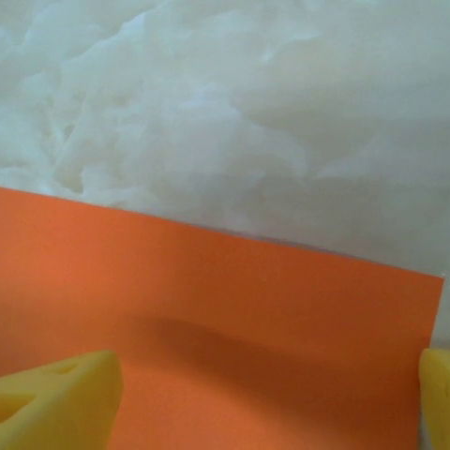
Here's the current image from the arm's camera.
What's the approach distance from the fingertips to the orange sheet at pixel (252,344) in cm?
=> Around 1.1 cm.
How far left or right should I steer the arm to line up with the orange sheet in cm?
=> Left: 0.5 cm.
